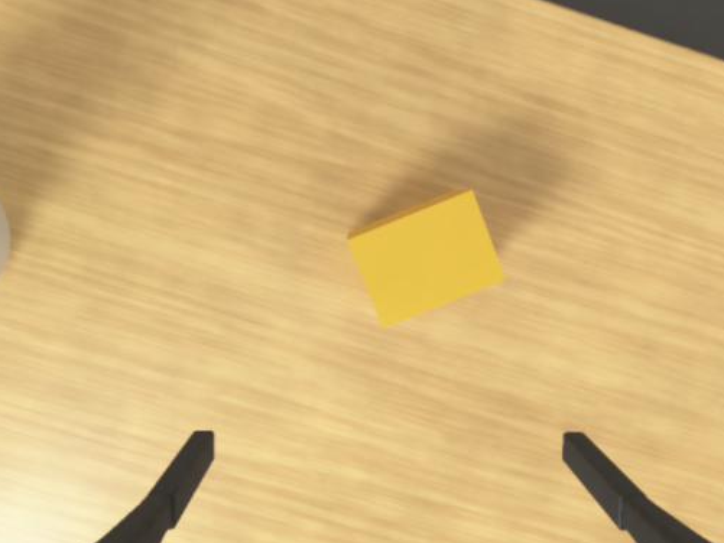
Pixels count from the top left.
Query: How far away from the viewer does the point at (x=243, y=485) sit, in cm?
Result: 38.2 cm.
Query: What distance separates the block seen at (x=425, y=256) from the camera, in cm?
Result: 30.6 cm.
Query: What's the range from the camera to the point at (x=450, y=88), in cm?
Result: 34.4 cm.
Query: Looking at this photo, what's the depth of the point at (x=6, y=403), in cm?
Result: 37.1 cm.
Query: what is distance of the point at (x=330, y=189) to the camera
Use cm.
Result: 35.2 cm.
